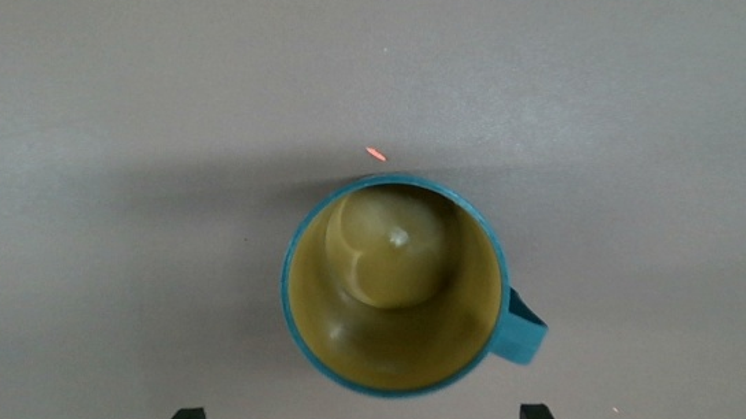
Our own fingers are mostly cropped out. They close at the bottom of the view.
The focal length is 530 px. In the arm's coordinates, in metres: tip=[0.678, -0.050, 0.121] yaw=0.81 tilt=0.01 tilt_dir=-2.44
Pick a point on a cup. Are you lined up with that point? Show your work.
Cup: pixel (397, 295)
Spot straight below the gripper: (379, 308)
Offset right in the image ~ 0.010 m
Offset up in the image ~ 0.007 m
Image right, in the arm's axes = (cos(yaw), sin(yaw)) = (cos(0.81), sin(0.81)) = (0.689, 0.724)
Image up, in the arm's axes = (-sin(yaw), cos(yaw)) = (-0.724, 0.689)
Move = offset right * image right + offset up * image up = 0.010 * (0.689, 0.724) + 0.007 * (-0.724, 0.689) = (0.002, 0.012) m
Target = tip + move = (0.678, -0.050) + (0.002, 0.012) = (0.680, -0.038) m
Length of the move = sqrt(0.002**2 + 0.012**2) = 0.012 m
Lined up (within 0.02 m)? 0.012 < 0.02, so yes
